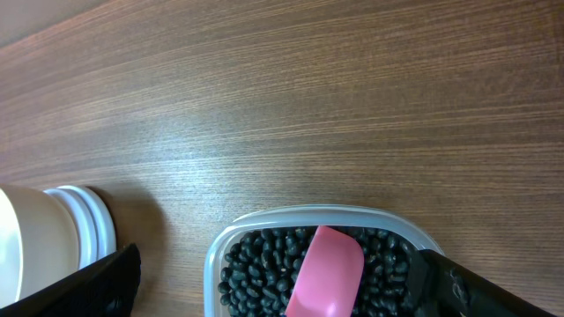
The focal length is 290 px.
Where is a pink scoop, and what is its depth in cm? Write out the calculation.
Location: (326, 289)
Opposite edges: (300, 269), (357, 289)
Size in pixels = √((357 − 300)² + (289 − 269)²) = 60 px
True size ≈ 3.6 cm
Depth = focal length × true size ÷ size in pixels = 290 × 3.6 ÷ 60 = 17.4 cm
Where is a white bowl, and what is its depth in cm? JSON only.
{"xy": [38, 230], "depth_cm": 26.4}
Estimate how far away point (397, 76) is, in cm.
24.0
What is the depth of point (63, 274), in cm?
28.0
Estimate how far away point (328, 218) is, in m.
0.180
